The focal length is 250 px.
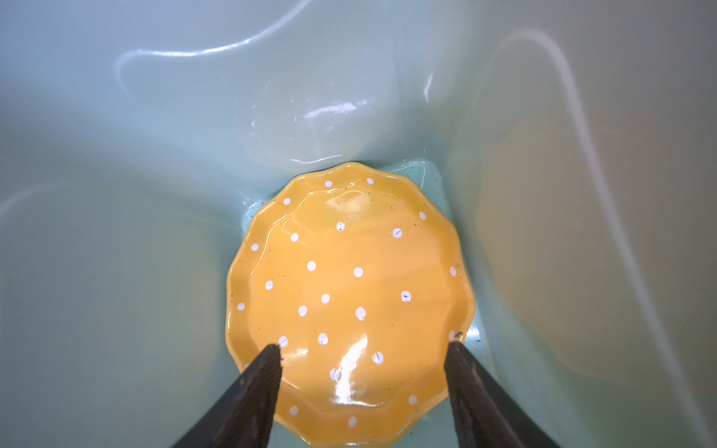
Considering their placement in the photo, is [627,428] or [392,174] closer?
[627,428]

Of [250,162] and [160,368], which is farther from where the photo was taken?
[250,162]

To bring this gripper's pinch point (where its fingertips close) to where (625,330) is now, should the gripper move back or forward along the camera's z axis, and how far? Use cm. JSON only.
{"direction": "back", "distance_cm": 2.3}

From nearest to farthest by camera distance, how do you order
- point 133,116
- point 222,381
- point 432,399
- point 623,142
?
point 623,142 < point 133,116 < point 432,399 < point 222,381

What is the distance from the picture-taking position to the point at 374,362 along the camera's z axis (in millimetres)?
189

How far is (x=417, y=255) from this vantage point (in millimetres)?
202

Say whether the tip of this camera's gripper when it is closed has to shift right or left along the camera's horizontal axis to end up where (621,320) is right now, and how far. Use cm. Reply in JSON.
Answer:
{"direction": "right", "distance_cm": 7.5}

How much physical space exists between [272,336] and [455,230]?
16.8 centimetres

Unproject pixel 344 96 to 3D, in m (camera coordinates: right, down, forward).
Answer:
(-0.012, -0.068, 0.155)

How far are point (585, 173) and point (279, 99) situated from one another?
15.0 centimetres

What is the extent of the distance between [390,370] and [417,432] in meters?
0.04

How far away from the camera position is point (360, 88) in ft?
0.49

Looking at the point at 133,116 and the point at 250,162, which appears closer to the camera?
the point at 133,116

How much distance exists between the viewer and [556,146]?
82mm

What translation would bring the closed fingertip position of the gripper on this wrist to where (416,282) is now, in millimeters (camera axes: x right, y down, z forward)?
(44, 0, 103)

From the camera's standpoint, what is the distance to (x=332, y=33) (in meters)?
0.12

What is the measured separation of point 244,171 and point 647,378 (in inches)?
9.22

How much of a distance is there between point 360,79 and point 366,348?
17.6 cm

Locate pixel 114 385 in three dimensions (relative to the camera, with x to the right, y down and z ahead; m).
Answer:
(-0.130, 0.084, 0.132)

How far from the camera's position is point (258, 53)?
12.6 centimetres

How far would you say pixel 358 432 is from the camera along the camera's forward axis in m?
0.17

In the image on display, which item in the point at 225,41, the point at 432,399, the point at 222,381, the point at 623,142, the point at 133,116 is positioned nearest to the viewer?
the point at 623,142

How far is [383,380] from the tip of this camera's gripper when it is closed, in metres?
0.11

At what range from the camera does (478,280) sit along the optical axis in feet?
0.58

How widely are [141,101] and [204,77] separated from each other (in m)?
0.04

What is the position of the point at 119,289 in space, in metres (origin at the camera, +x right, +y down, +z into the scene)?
(-0.138, 0.040, 0.142)

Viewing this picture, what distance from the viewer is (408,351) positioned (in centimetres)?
18.6
